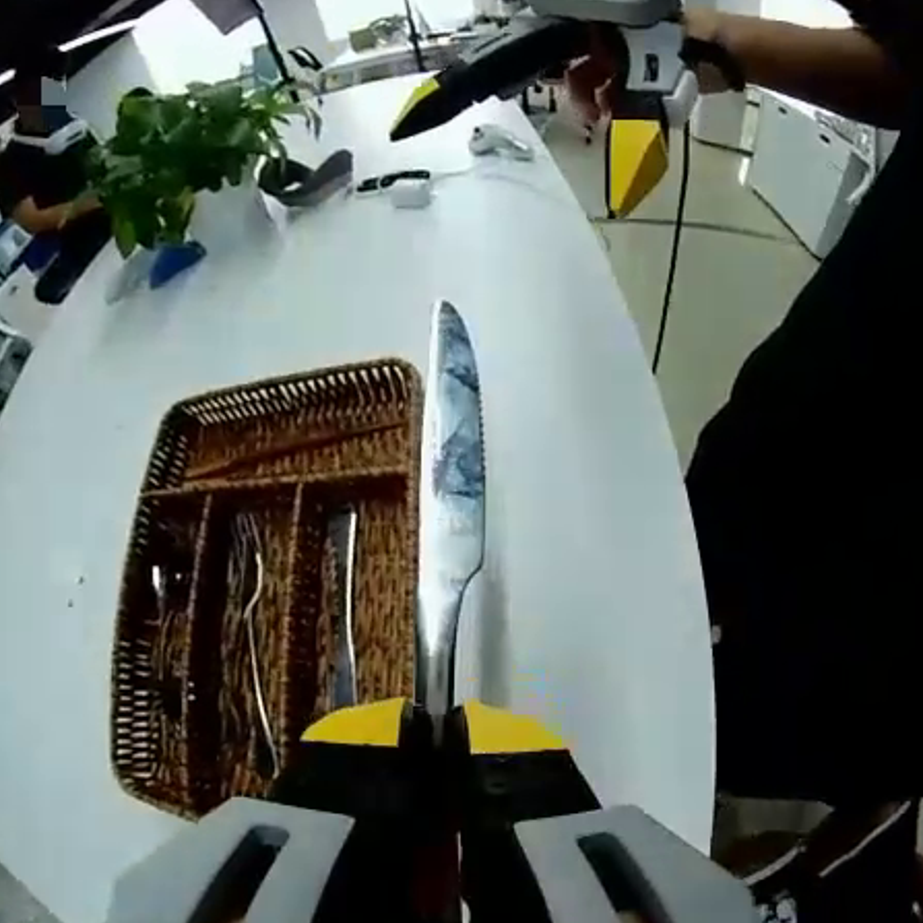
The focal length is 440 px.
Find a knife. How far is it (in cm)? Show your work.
Pixel: (451, 480)
Endpoints: (421, 517), (485, 519)
Size in the image = √((485 - 421)² + (519 - 517)²) = 64 px
Actual size ≈ 1.9 cm
Distance from the camera = focal length × actual size / size in the image = 440 × 1.9 / 64 = 13.1 cm
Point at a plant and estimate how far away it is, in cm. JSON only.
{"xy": [199, 155], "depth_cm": 37.8}
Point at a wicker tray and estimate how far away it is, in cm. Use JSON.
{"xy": [281, 451], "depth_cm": 36.7}
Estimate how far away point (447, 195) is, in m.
0.524
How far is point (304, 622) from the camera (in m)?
0.278
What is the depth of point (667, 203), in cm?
156.8
